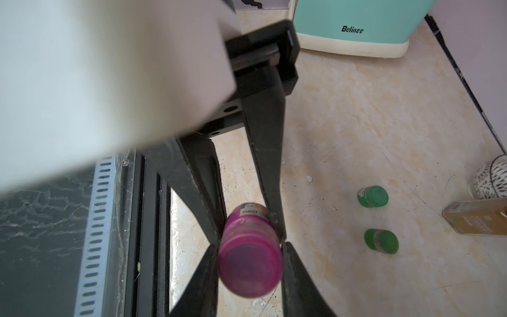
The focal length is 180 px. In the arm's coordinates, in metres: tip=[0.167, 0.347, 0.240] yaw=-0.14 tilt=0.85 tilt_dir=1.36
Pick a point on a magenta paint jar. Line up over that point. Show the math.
Magenta paint jar: pixel (250, 264)
Going straight down, the gripper lands at: (248, 254)
Error right in the image: about 0.000 m
Error up in the image: about -0.003 m
Image right, in the arm's axes = (cos(yaw), sin(yaw)) = (cos(-0.14), sin(-0.14)) = (0.990, -0.140)
Image up, in the arm's axes = (-sin(yaw), cos(yaw)) = (0.140, 0.990)
Move = error right * image right + error up * image up = 0.000 * (0.990, -0.140) + (-0.003) * (0.140, 0.990) = (0.000, -0.003) m
Goal = tip + move = (0.167, 0.347) + (0.000, -0.003) = (0.167, 0.344) m
Length of the move = sqrt(0.000^2 + (-0.003)^2) = 0.003 m
Lined up already (within 0.02 m)? 0.003 < 0.02, so yes
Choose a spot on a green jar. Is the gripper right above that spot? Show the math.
Green jar: pixel (372, 196)
Going straight down, the gripper lands at: (248, 254)
Error right in the image: about 0.227 m
Error up in the image: about 0.062 m
Image right, in the arm's axes = (cos(yaw), sin(yaw)) = (cos(-0.14), sin(-0.14)) = (0.990, -0.140)
Image up, in the arm's axes = (-sin(yaw), cos(yaw)) = (0.140, 0.990)
Move = error right * image right + error up * image up = 0.227 * (0.990, -0.140) + 0.062 * (0.140, 0.990) = (0.233, 0.030) m
Goal = tip + move = (0.167, 0.347) + (0.233, 0.030) = (0.400, 0.377) m
Length of the move = sqrt(0.233^2 + 0.030^2) = 0.235 m
Lined up (within 0.02 m)? 0.235 >= 0.02, so no
